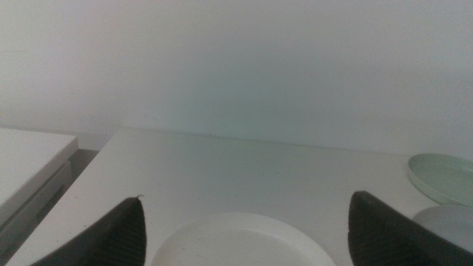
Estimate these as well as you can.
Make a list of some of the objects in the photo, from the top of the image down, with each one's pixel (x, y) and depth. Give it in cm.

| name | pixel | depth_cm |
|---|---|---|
| white drawer cabinet | [35, 168] | 50.1 |
| light green plate | [446, 179] | 59.9 |
| white round plate | [454, 224] | 46.6 |
| white round plate | [225, 239] | 39.6 |

